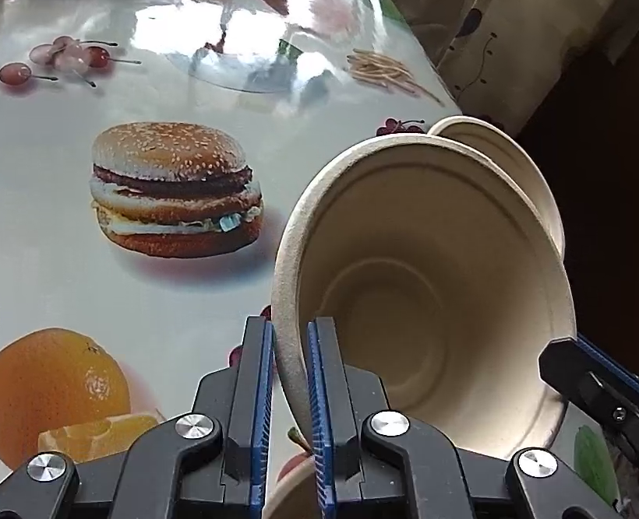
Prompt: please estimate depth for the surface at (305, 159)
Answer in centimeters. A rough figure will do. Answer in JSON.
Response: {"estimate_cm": 30}

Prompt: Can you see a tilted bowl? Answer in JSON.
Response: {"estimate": true}

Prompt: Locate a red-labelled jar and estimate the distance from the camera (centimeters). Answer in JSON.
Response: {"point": null, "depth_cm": null}

